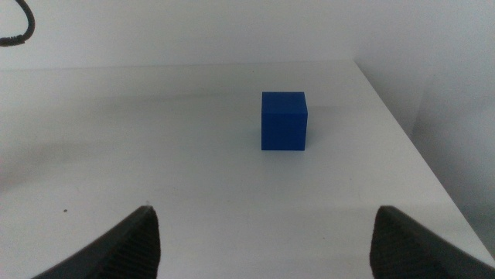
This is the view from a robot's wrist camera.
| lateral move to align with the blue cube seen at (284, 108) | Right 3.3 centimetres. |
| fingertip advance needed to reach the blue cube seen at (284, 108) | 26.1 centimetres. |
